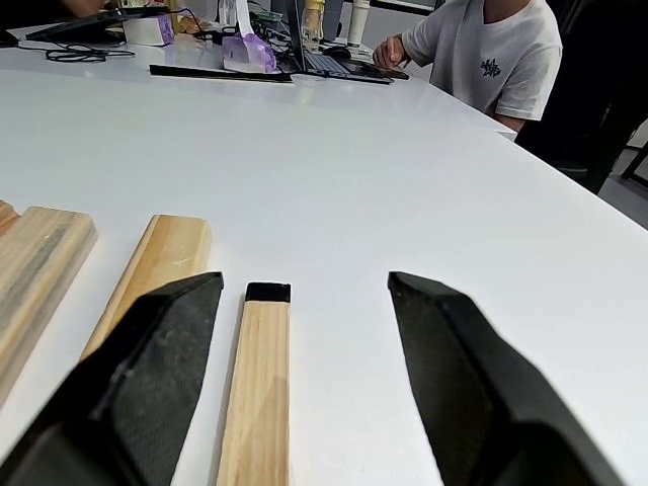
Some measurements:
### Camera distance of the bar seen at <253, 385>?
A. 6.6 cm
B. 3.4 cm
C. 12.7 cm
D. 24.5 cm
C

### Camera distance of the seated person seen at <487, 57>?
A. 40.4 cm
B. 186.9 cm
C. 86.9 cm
C

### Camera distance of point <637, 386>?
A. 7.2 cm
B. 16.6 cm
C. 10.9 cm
B

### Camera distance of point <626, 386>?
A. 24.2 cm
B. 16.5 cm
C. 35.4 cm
B

